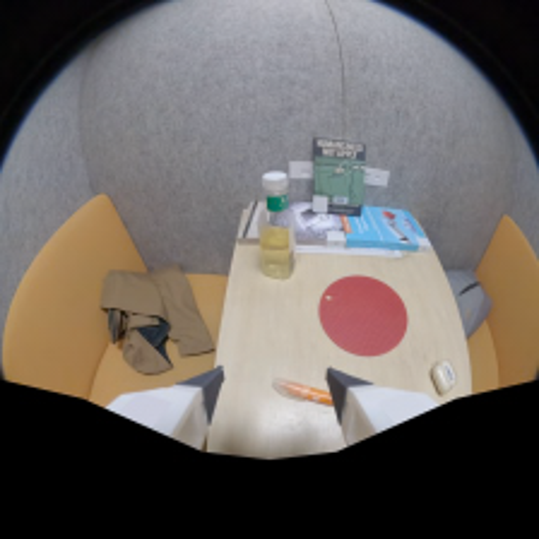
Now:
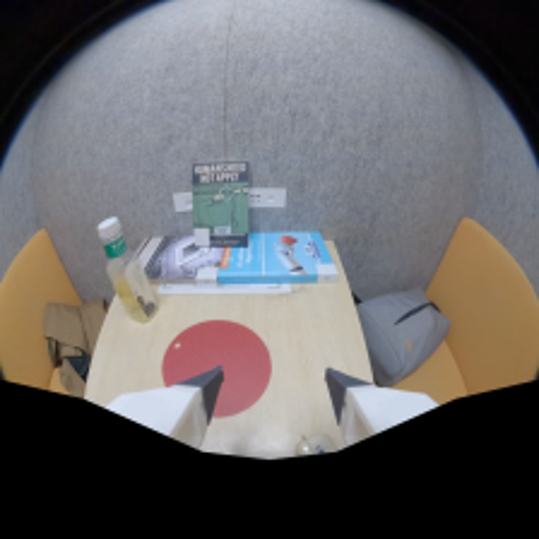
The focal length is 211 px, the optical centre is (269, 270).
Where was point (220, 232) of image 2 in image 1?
[338, 201]
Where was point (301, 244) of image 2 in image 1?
[400, 219]
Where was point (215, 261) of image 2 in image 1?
[338, 226]
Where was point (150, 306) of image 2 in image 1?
[293, 263]
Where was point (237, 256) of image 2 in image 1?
[355, 223]
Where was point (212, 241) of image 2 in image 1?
[330, 209]
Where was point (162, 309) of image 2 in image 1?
[299, 266]
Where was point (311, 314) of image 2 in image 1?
[420, 275]
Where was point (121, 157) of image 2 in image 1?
[230, 119]
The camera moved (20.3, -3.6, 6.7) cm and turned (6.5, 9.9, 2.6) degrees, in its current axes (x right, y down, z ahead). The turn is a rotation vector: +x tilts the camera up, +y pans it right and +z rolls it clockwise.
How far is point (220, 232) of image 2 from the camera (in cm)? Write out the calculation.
Same point in image 1: (338, 201)
Lens distortion: too large to triangulate
Depth by eye ≈ 49.8 cm
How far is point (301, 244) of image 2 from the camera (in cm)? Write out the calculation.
Same point in image 1: (400, 219)
Lens distortion: too large to triangulate
Depth by eye ≈ 53.1 cm
